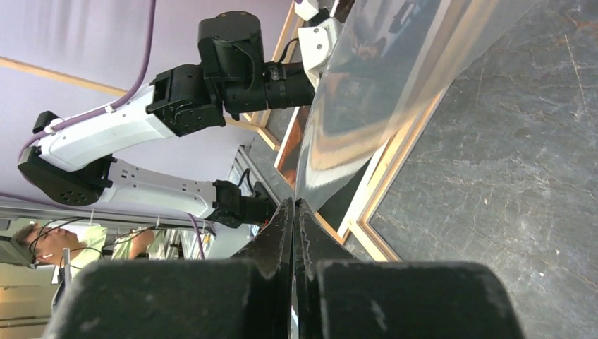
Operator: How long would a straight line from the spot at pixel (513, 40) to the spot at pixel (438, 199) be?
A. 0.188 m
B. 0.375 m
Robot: A
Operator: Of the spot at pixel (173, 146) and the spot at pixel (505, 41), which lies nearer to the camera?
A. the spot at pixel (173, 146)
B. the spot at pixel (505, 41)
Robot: B
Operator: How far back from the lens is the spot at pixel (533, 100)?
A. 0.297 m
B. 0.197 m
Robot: A
